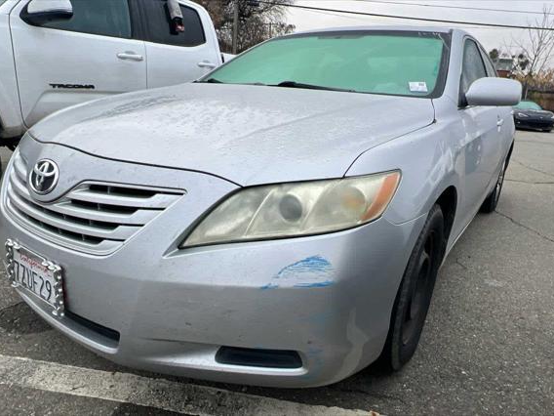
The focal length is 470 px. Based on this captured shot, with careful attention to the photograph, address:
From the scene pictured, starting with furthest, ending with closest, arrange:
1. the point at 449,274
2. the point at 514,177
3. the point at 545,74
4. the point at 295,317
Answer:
the point at 545,74, the point at 514,177, the point at 449,274, the point at 295,317

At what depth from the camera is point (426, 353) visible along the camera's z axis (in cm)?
212

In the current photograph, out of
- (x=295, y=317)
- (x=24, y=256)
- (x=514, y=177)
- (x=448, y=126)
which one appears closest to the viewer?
(x=295, y=317)

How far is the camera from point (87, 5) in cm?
385

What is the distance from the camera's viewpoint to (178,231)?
136 centimetres

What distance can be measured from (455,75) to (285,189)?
1555mm

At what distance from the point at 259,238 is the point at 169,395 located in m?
0.81

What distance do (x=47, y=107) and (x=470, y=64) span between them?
304cm

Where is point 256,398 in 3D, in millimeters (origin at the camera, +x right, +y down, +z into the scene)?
(-78, 714, 1748)

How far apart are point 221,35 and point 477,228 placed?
1203 inches

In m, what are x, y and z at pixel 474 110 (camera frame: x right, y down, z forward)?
(1.12, -0.55, 2.65)

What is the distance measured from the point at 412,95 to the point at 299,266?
1.40 m

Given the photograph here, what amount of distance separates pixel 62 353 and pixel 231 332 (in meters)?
1.02

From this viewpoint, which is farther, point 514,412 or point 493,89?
point 493,89

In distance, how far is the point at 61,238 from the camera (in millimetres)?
1532

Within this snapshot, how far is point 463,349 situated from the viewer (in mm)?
2170

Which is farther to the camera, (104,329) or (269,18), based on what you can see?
(269,18)

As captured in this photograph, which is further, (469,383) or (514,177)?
(514,177)

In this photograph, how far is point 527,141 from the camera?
46.2 feet

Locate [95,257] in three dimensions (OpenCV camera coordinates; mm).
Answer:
(-555, 150, 1428)

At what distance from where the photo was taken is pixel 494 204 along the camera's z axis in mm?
4628

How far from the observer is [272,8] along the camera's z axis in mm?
33314

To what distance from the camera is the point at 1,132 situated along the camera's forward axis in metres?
3.48
